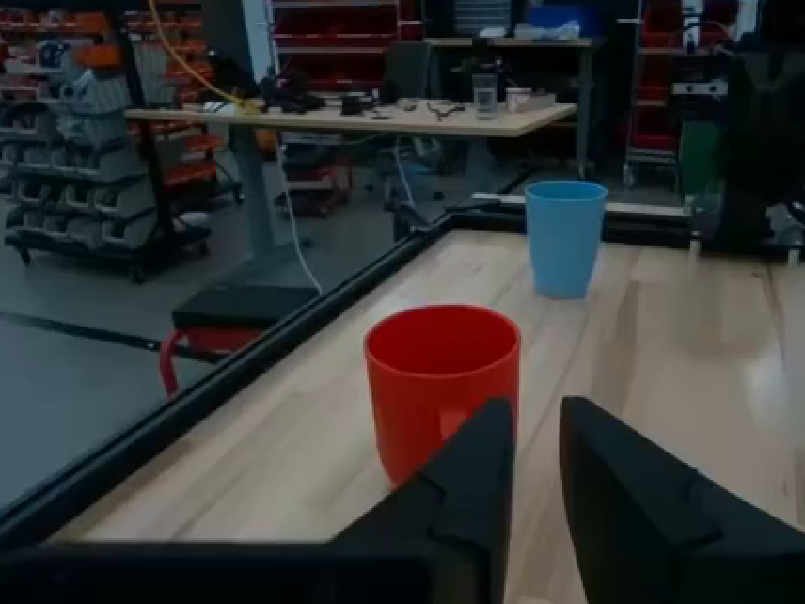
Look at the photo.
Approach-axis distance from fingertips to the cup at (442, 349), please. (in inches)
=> 10.0 in
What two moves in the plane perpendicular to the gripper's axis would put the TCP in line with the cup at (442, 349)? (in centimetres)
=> Left 4.1 cm, then down 8.7 cm
